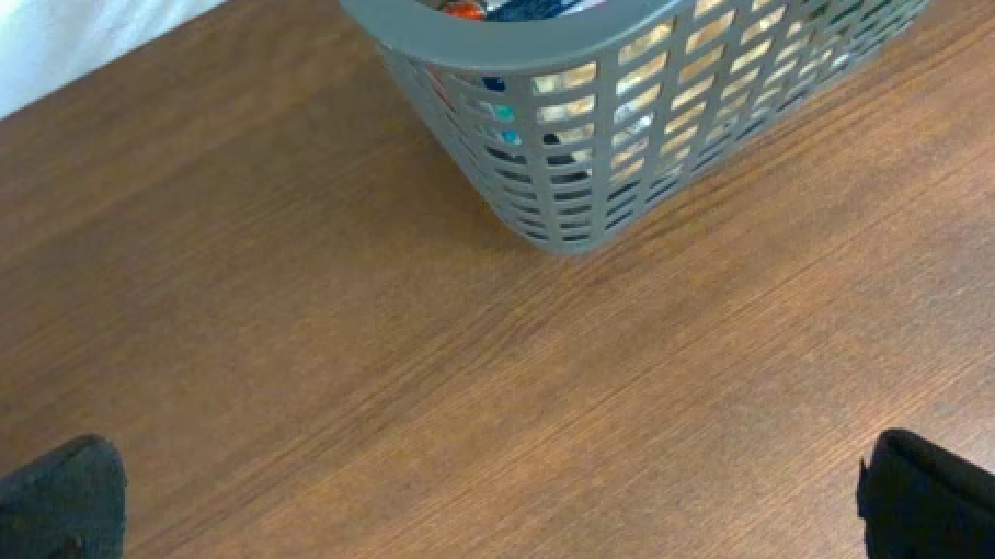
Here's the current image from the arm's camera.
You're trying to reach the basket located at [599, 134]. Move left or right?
right
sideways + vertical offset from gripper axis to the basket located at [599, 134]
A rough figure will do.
36 millimetres right / 30 millimetres down
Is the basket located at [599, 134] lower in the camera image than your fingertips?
no
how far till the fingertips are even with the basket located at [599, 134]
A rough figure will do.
225 millimetres
